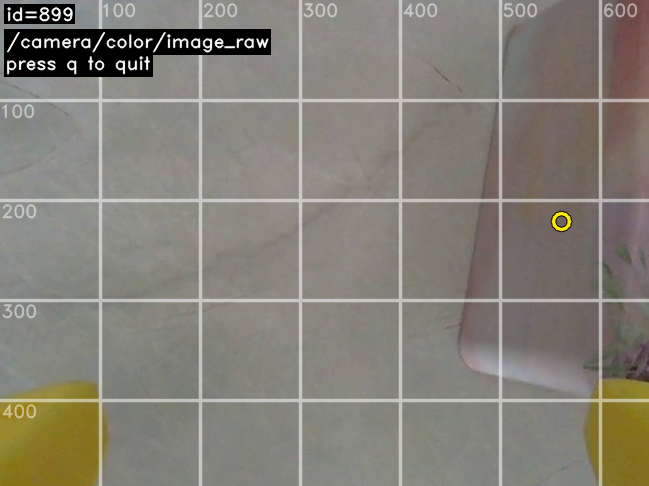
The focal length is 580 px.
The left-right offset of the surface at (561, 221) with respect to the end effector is 8 centimetres right.
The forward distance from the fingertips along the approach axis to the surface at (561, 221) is 12 centimetres.
